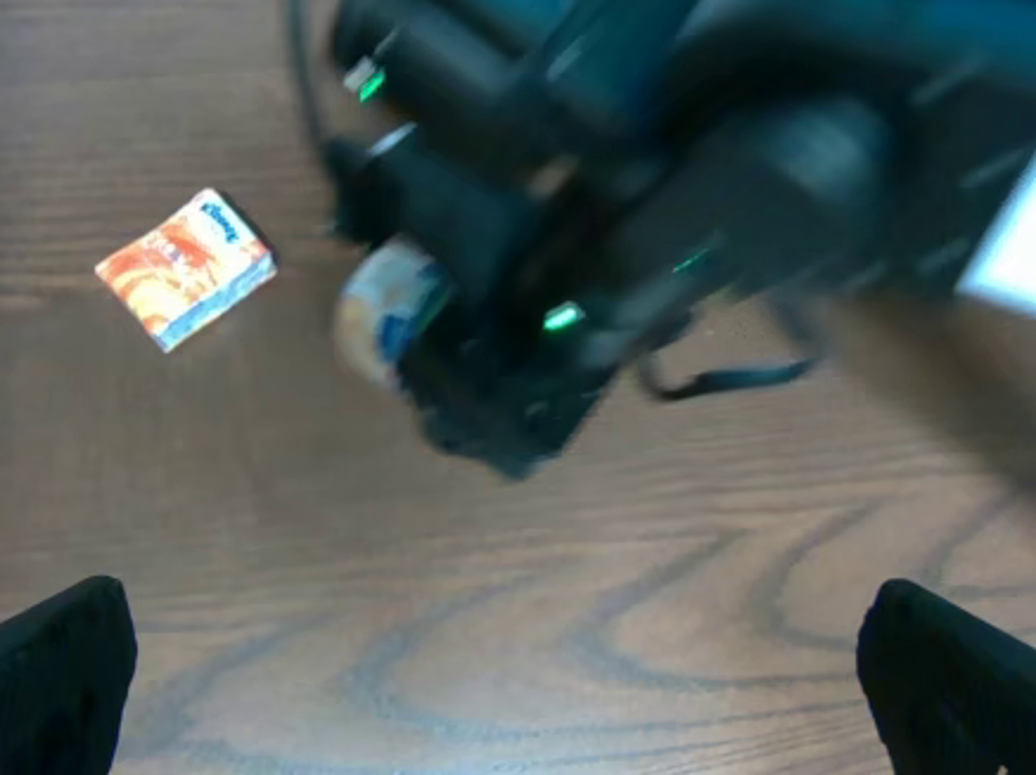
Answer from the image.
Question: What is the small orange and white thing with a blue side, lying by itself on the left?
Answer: It looks like a small packet, probably of pocket tissues.

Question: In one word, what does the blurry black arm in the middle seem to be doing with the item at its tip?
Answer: Grasping

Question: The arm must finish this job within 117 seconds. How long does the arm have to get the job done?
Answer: It has 117 seconds to finish.

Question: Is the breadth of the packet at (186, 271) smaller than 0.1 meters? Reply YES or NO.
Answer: YES

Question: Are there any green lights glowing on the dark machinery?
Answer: Yes, there are.

